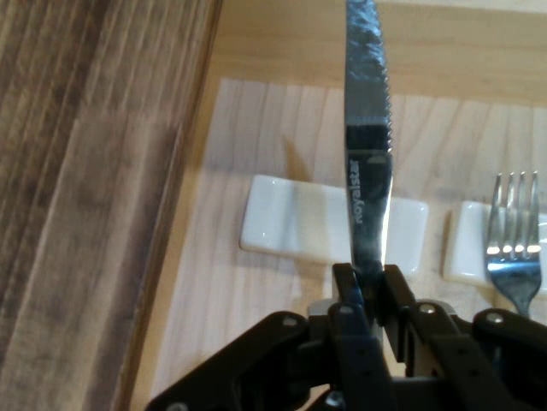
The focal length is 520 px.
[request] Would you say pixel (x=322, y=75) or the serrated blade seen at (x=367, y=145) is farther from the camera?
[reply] pixel (x=322, y=75)
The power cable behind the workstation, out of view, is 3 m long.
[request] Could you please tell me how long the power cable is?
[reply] It is 3 m long.
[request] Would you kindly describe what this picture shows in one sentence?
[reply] A black gripper holds a shiny serrated knife upright over a pale wooden surface with white rectangular rests, with a fork to the right and darker brown wood on the left.
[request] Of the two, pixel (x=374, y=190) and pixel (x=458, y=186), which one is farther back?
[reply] pixel (x=458, y=186)
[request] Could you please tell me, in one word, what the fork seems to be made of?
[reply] Metal
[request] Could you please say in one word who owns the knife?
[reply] Unknown
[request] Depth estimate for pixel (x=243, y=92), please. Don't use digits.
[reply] fourteen inches
